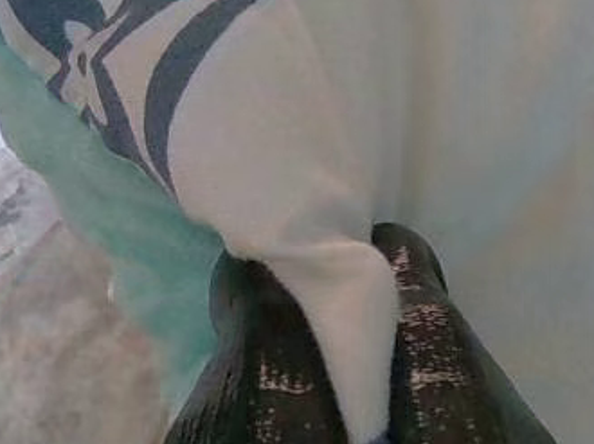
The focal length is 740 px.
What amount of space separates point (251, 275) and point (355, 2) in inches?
2.11

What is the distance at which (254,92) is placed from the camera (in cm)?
8.7

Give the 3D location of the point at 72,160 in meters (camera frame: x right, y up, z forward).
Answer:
(-0.041, 0.011, 0.133)

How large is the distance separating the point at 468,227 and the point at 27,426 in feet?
2.91

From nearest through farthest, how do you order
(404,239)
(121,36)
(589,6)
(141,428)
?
(404,239)
(121,36)
(589,6)
(141,428)

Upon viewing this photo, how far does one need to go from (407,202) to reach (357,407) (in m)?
0.05

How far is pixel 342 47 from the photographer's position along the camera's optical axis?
104 mm

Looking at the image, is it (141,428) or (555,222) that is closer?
(555,222)

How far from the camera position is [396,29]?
0.11 meters

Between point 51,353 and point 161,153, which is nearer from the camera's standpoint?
point 161,153

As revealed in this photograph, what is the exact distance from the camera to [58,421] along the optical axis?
901mm

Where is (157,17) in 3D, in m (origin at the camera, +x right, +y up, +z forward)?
(-0.019, 0.029, 0.101)

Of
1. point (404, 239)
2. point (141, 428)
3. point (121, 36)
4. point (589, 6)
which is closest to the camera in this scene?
point (404, 239)

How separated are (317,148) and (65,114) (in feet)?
0.21

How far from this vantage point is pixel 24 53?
0.12 meters

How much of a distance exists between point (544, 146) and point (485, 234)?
1.9 centimetres

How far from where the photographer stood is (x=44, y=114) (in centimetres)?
13.4

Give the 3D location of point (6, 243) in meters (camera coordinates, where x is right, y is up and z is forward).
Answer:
(-0.429, -0.032, 1.063)

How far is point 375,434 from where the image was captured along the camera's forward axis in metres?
0.06

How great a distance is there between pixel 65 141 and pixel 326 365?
0.283ft

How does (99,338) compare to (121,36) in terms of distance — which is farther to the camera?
(99,338)

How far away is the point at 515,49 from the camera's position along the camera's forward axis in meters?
0.12

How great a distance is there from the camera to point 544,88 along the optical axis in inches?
4.77
